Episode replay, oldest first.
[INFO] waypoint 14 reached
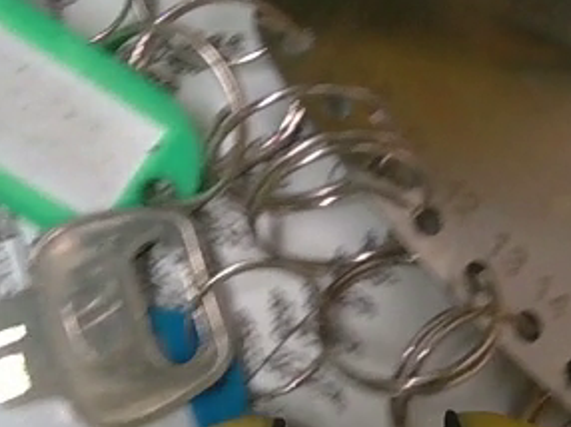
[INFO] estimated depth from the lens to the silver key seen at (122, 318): 99 millimetres
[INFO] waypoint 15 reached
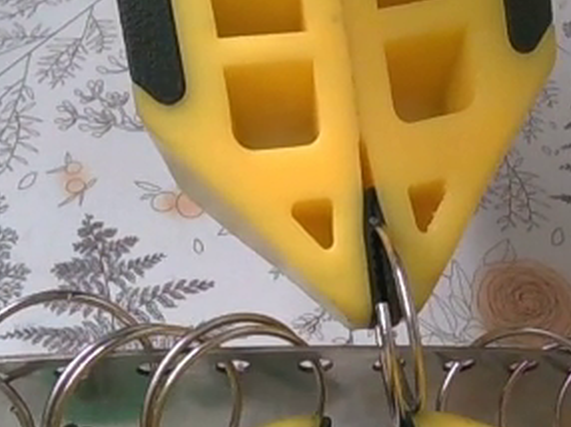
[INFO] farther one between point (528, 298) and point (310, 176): point (528, 298)
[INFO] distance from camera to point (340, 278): 93 millimetres
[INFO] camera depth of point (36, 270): 276 millimetres
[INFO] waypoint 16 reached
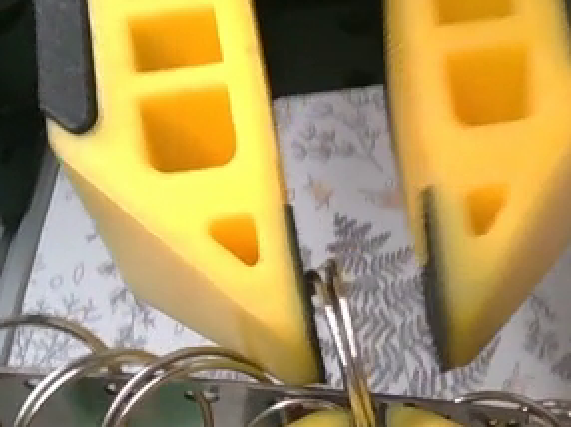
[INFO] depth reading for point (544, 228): 90 millimetres
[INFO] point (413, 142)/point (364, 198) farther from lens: point (364, 198)
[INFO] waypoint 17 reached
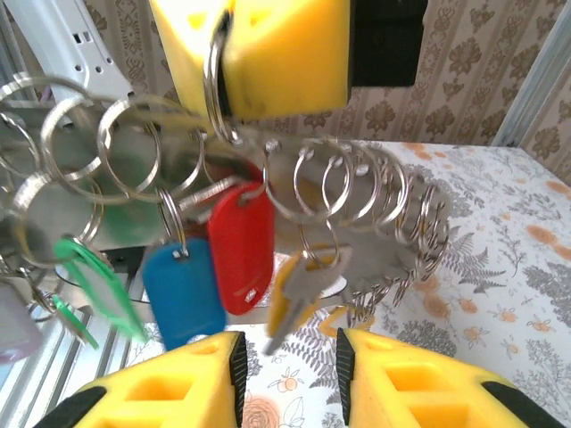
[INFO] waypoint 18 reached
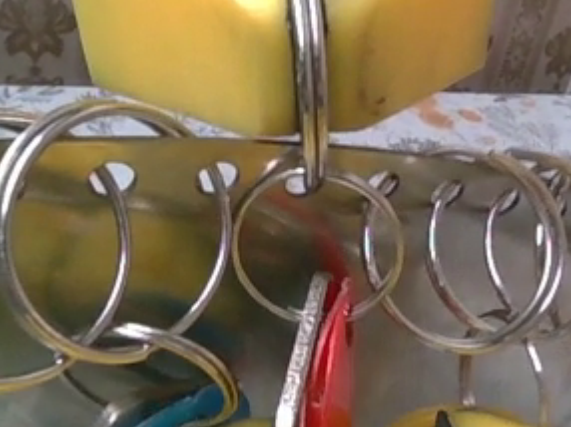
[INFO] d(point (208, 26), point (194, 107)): 12 millimetres
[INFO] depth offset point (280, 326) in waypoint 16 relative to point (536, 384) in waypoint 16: -282 millimetres
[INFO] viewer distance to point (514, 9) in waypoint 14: 117 millimetres
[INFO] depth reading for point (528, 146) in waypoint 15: 327 millimetres
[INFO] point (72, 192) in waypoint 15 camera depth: 297 millimetres
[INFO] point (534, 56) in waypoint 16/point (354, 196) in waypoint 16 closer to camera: point (534, 56) in waypoint 16
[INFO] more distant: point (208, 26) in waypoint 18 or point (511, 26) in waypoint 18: point (511, 26) in waypoint 18
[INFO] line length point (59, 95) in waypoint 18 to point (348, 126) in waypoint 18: 588 millimetres
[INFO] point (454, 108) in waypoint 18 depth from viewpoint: 711 millimetres
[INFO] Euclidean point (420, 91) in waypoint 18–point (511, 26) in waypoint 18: 790 millimetres
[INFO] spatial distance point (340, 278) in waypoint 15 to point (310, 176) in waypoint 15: 13 millimetres
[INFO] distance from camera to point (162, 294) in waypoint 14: 100 millimetres
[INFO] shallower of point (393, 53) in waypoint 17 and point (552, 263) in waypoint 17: point (393, 53) in waypoint 17
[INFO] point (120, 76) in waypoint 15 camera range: 337 millimetres
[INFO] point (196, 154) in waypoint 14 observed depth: 102 millimetres
